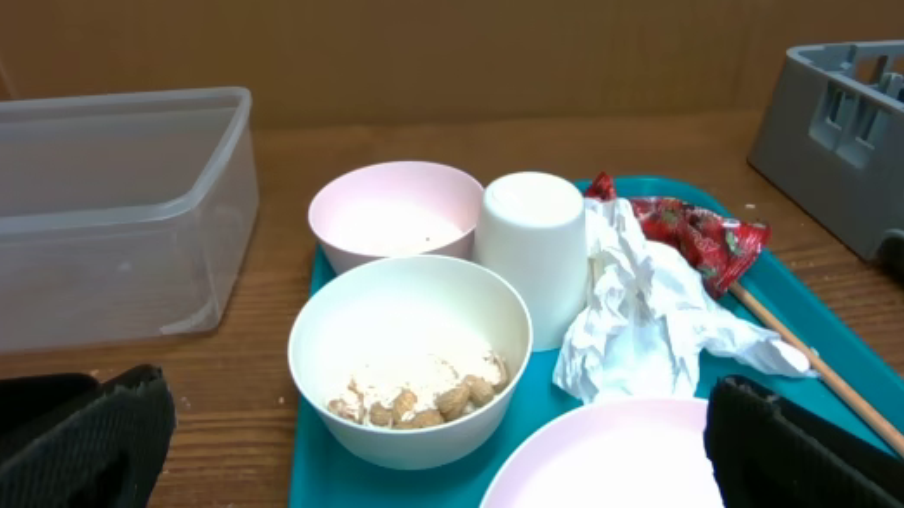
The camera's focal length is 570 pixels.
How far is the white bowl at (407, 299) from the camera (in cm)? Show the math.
Real span ~ 11.5 cm
Edges: (360, 457), (448, 257)
Apparent span = sqrt((448 - 360)**2 + (457 - 257)**2) = 219 px
Distance = focal length * real span / apparent span = 570 * 11.5 / 219 = 29.9 cm
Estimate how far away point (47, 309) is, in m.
0.321
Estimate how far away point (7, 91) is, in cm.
59.1
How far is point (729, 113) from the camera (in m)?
0.615
